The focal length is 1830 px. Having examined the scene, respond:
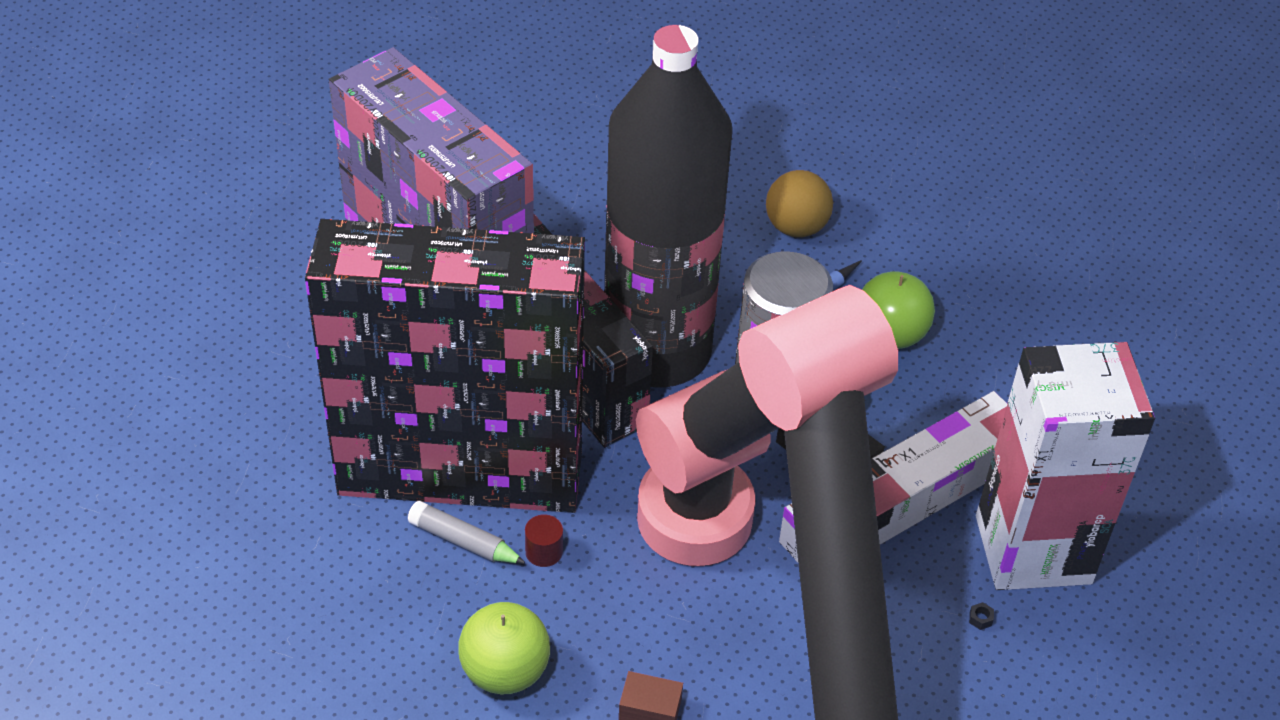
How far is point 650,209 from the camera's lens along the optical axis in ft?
4.28

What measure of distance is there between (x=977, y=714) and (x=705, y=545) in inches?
8.72

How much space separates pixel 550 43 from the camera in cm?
172.4

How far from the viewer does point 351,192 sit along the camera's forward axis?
141.1cm

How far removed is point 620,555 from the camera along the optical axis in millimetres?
1337

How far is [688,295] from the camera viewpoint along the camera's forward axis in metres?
1.37

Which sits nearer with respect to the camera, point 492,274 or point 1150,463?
point 492,274

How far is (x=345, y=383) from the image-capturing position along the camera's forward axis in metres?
1.27

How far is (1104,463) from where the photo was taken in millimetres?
1224

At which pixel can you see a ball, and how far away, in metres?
(799,203), 1.521 metres

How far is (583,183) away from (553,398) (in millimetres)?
380

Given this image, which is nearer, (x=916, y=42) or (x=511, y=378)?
(x=511, y=378)

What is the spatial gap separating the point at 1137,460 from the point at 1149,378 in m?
0.26

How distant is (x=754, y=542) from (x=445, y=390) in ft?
0.85

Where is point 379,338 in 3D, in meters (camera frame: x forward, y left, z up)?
(1.230, 0.175, 0.014)

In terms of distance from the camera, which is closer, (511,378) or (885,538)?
(511,378)

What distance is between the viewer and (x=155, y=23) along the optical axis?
1.73 meters

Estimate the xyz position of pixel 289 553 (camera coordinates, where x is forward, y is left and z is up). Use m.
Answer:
(1.329, 0.254, -0.140)

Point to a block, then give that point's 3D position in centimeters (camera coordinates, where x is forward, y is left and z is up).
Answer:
(650, 698), at (123.5, -0.7, -22.8)
